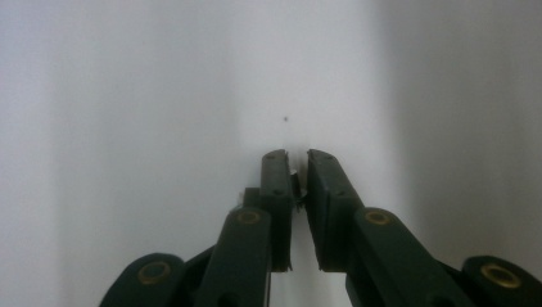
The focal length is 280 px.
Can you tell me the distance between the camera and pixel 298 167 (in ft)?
0.323

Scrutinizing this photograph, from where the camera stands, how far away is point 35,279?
105mm

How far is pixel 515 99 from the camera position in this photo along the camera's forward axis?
0.116 metres

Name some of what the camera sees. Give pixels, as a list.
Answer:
- tiny metal screw (296, 185)

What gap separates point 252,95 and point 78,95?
6.8cm

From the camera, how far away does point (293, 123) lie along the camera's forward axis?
0.366 feet

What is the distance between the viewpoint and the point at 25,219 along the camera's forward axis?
0.106 metres

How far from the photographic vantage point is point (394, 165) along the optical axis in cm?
11.2

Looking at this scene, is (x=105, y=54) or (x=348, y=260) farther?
(x=105, y=54)

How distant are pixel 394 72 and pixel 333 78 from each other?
0.026 meters

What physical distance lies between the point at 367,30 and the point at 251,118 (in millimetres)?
61

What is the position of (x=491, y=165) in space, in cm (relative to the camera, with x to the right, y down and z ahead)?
(9.1, 0.5, 11.4)

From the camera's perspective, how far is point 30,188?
0.106 meters

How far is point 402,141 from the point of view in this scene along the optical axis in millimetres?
113

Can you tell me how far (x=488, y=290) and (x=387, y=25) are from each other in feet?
0.337

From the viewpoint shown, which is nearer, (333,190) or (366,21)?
(333,190)

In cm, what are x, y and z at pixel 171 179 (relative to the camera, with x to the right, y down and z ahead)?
(-3.9, 1.0, 10.8)
